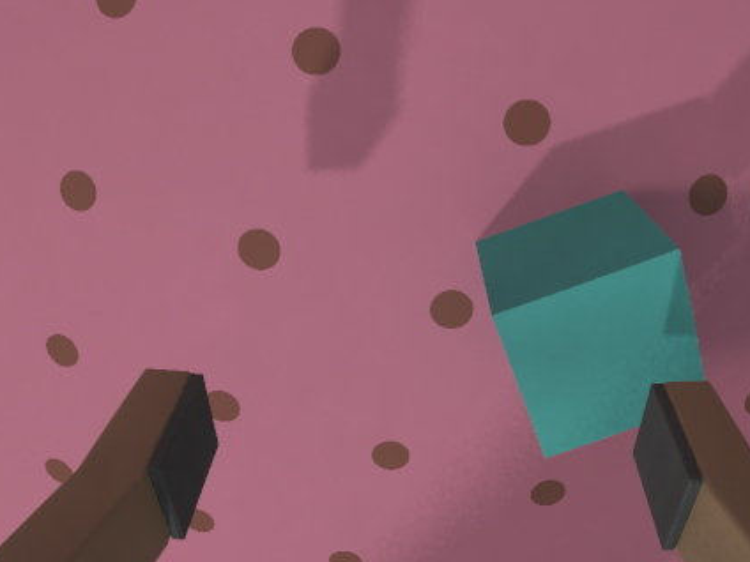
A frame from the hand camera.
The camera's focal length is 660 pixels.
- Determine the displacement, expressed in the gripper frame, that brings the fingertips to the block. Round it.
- right: 3 cm, up: 1 cm, forward: 2 cm
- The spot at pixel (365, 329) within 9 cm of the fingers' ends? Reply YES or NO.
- YES
